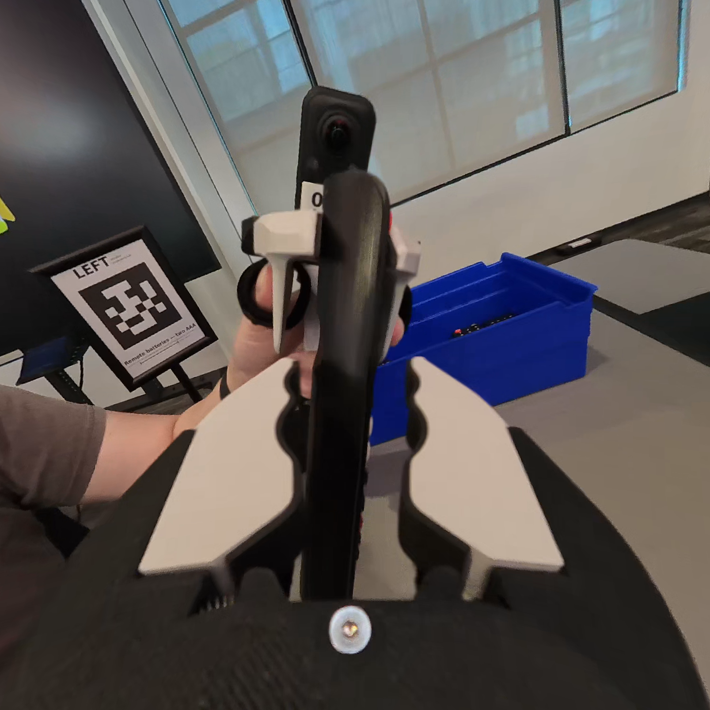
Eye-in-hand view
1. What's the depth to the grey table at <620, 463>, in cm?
28.0
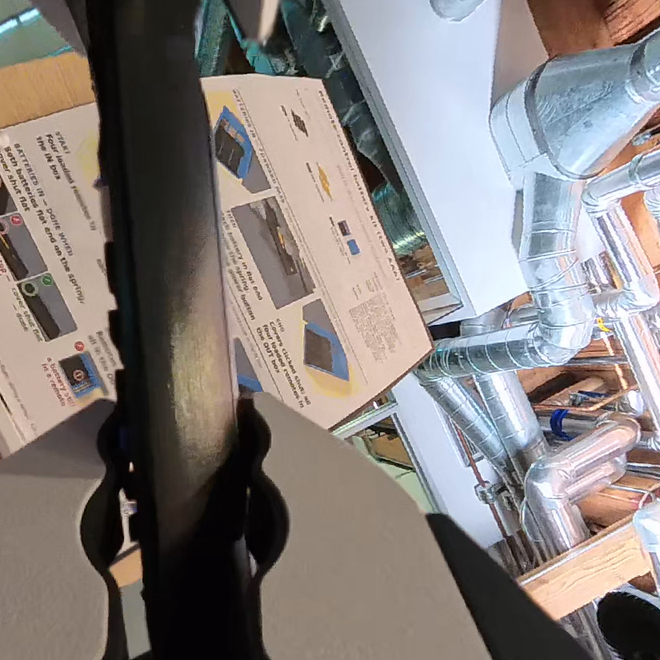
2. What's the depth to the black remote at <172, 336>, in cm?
10.6
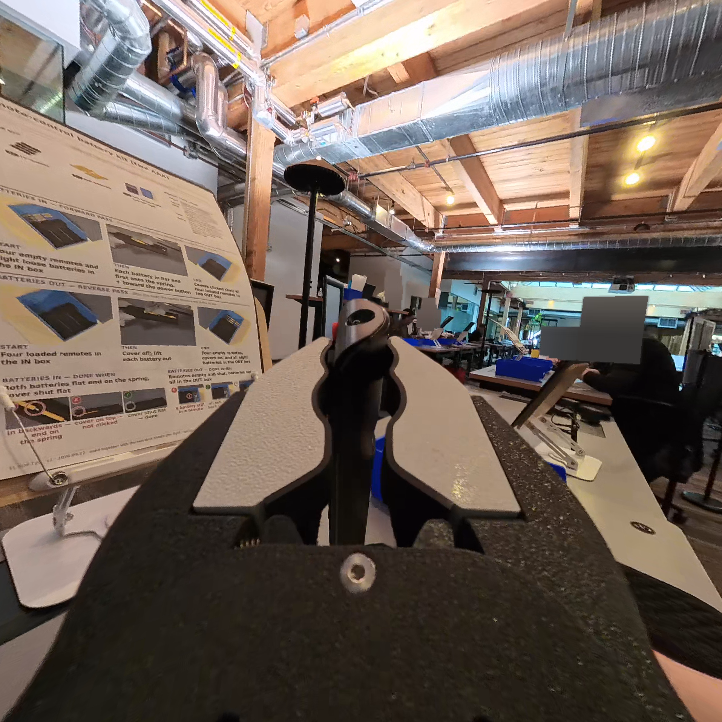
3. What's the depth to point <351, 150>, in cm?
293.1
